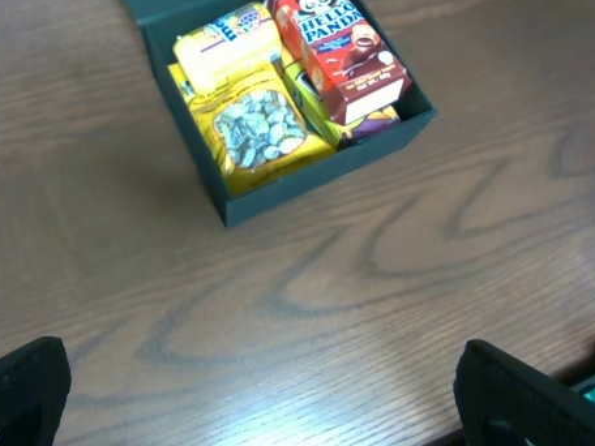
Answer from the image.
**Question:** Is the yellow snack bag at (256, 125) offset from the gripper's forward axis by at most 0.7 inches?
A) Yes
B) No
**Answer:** B)

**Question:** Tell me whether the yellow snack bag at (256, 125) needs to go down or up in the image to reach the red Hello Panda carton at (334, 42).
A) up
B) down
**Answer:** A)

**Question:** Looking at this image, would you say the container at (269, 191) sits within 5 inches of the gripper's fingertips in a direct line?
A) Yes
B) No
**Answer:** B)

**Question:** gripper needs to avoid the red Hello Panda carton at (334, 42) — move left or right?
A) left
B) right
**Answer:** A)

